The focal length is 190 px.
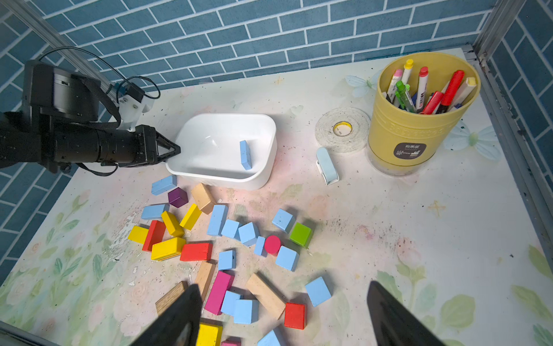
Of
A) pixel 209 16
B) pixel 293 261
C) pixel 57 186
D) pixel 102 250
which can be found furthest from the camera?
pixel 57 186

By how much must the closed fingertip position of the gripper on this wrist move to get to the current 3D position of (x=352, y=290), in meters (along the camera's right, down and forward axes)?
(0.116, 0.114, 0.215)

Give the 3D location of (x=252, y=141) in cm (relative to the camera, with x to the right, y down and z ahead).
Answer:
(-7.0, -9.2, 50.2)

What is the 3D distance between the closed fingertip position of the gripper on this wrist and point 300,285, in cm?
26.5

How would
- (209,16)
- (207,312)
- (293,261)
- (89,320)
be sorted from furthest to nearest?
1. (209,16)
2. (89,320)
3. (207,312)
4. (293,261)

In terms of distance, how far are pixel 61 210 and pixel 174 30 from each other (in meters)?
0.594

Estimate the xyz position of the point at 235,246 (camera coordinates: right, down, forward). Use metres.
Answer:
(-0.088, 0.125, 0.389)

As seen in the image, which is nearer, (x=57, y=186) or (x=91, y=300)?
(x=91, y=300)

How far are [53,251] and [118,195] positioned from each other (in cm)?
19.9

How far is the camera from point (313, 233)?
1.188ft

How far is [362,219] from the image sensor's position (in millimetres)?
352

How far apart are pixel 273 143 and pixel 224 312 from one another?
305mm

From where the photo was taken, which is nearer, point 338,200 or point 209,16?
point 338,200

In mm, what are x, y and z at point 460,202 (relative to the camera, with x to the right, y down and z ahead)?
(306, 36, 328)

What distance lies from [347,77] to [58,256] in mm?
864

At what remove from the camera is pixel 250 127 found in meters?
0.505

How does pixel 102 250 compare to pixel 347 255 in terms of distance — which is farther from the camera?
pixel 102 250

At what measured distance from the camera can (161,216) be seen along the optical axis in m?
0.453

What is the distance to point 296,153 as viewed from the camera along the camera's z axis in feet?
1.480

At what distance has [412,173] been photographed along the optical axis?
363mm

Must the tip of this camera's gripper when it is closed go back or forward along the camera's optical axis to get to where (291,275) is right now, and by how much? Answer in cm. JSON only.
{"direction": "forward", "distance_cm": 24.6}

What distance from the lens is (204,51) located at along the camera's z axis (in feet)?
2.009

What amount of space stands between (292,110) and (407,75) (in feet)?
0.914

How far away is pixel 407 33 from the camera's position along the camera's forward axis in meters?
0.482

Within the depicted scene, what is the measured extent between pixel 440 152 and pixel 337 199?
0.213 metres

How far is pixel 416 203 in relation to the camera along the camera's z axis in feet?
1.123

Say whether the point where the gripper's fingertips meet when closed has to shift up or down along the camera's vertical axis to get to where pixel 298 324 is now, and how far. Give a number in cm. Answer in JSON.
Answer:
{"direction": "down", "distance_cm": 14.6}
